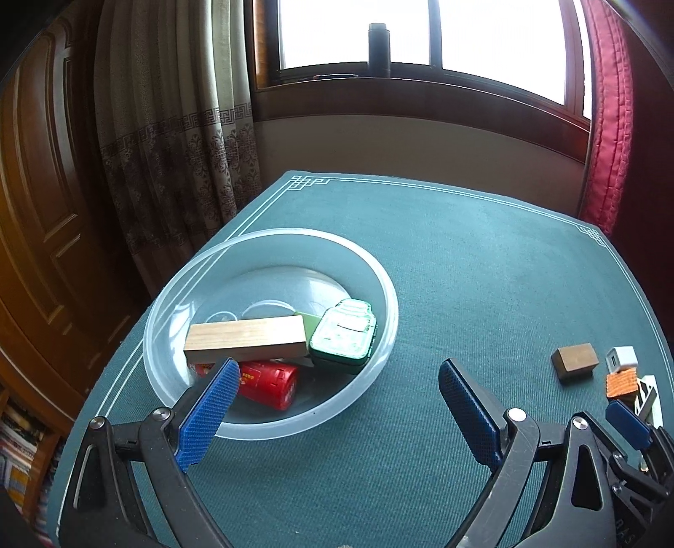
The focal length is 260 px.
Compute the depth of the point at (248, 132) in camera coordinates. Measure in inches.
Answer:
26.7 in
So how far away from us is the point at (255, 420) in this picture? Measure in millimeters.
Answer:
161 mm
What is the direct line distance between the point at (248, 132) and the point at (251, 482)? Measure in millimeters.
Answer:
852 mm
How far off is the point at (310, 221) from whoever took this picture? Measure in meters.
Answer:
0.369 m
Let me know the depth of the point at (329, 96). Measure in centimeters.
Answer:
59.1 cm
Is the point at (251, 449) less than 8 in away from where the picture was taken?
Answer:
yes
